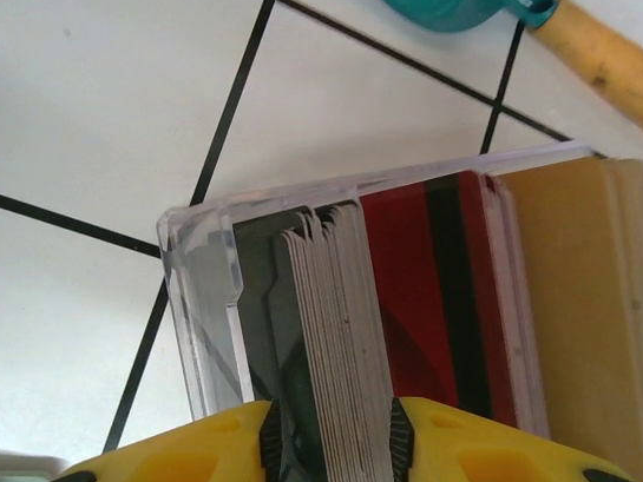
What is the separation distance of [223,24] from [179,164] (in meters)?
0.052

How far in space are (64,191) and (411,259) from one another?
0.110 metres

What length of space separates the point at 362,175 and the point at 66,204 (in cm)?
10.0

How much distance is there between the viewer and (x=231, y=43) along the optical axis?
0.164 m

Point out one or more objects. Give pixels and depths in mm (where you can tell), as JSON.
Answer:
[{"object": "red card", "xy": [421, 283], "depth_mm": 116}, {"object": "clear plastic tray", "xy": [199, 318]}]

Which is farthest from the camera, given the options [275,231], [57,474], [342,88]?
[342,88]

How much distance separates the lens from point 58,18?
0.489ft

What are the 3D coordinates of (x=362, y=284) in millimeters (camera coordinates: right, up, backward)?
(10, -11, -112)

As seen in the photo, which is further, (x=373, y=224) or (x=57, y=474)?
(x=57, y=474)

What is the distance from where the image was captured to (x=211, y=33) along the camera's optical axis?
0.162 m

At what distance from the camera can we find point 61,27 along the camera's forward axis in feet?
0.489

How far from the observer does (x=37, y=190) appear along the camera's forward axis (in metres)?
0.146

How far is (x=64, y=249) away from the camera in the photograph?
14.7 centimetres

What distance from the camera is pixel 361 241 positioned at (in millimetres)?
113

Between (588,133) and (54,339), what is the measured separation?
0.225 m

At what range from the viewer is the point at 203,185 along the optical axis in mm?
160

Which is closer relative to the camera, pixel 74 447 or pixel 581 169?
pixel 581 169

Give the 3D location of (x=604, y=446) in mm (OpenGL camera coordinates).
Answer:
(73, -53, -117)
